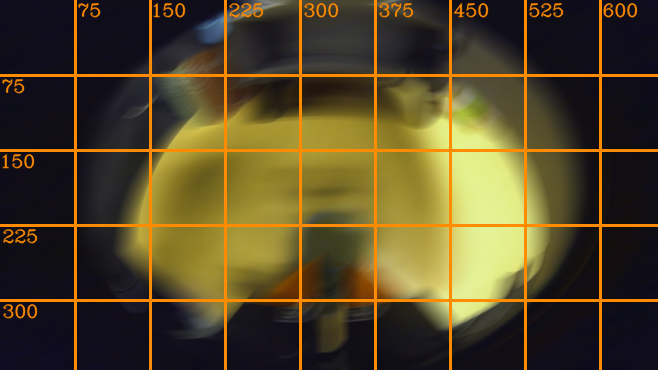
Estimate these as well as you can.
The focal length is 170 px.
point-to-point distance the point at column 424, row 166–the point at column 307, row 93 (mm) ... 336
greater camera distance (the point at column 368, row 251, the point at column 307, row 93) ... point at column 307, row 93
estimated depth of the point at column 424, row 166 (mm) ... 240
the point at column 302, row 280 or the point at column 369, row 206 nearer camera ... point at column 302, row 280
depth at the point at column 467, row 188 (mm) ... 220
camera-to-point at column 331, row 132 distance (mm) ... 277
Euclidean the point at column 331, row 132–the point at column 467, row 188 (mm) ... 265
